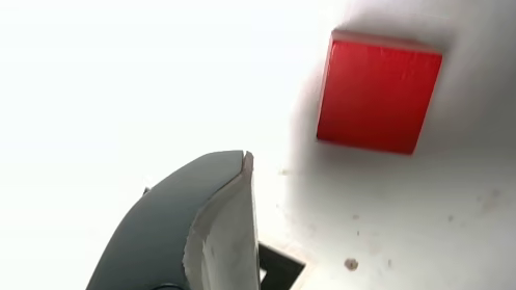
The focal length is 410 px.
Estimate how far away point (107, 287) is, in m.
0.08
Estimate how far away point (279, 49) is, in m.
0.19
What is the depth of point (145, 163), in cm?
23.3
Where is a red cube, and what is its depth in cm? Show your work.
Location: (379, 94)
Endpoints: (322, 83), (429, 101)
Size in the image = sqrt((429 - 322)^2 + (101 - 83)^2) = 109 px
Physical size ≈ 4.2 cm
Depth = focal length * physical size / size in the image = 410 * 4.2 / 109 = 15.8 cm
